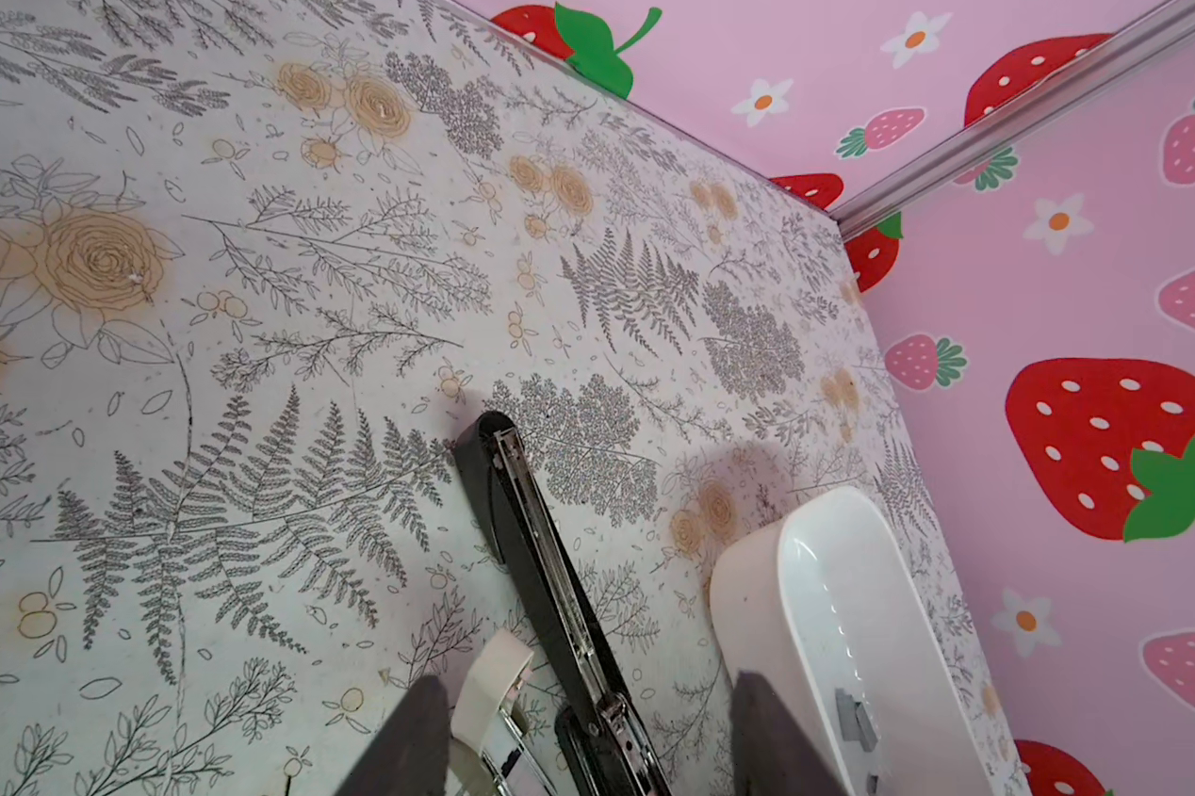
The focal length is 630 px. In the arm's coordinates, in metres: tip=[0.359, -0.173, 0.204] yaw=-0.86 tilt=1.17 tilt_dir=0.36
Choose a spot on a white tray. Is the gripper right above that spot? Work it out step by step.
White tray: pixel (753, 584)
Where the gripper would land: (239, 758)
Gap right in the image: about 0.244 m
Gap up in the image: about 0.081 m
Image right, in the arm's axes = (cos(yaw), sin(yaw)) = (cos(-0.86), sin(-0.86)) = (0.652, -0.758)
Image up, in the arm's axes = (-sin(yaw), cos(yaw)) = (0.758, 0.652)
Move = gap right * image right + gap up * image up = 0.244 * (0.652, -0.758) + 0.081 * (0.758, 0.652) = (0.220, -0.132) m
Goal = tip + move = (0.359, -0.173) + (0.220, -0.132) = (0.579, -0.305) m
Length of the move = sqrt(0.220^2 + (-0.132)^2) = 0.257 m
Lined up (within 0.02 m)? 0.257 >= 0.02, so no
